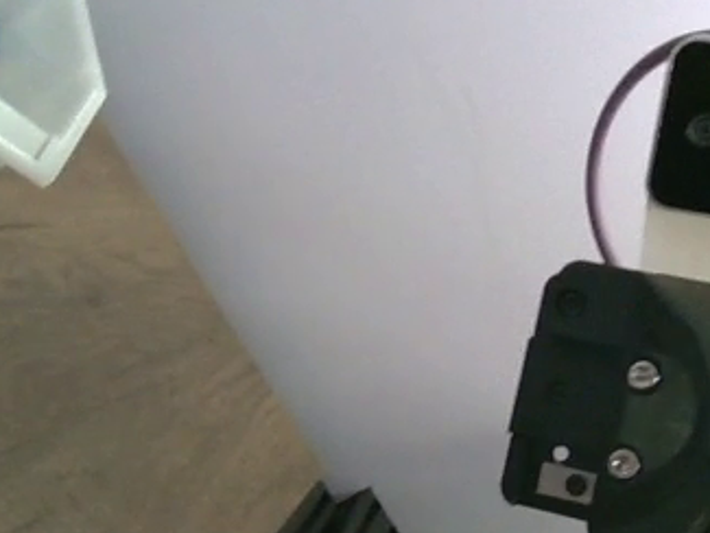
Prompt: Which is nearer to the camera, would you say: point (x=571, y=376) or point (x=381, y=263)?
Response: Point (x=571, y=376).

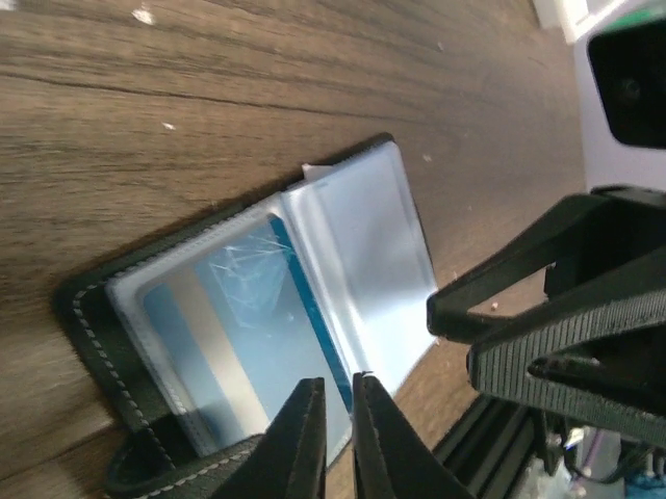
Prompt: Which is nearer to the camera, would you say: point (x=370, y=365) or point (x=432, y=365)?
Response: Point (x=370, y=365).

